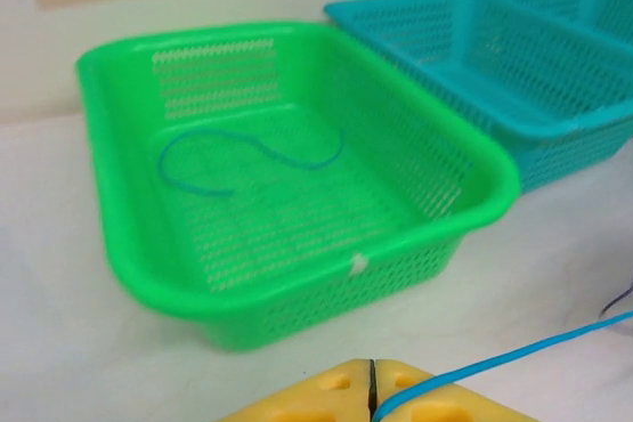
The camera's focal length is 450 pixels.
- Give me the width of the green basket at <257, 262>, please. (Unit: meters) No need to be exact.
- roughly 0.26 meters
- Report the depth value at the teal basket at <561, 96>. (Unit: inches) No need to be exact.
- 22 inches or so.
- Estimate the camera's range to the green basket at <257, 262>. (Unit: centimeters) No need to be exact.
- The camera is 35 centimeters from the green basket at <257, 262>.
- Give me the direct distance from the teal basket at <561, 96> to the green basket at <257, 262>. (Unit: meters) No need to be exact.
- It's about 0.43 meters.
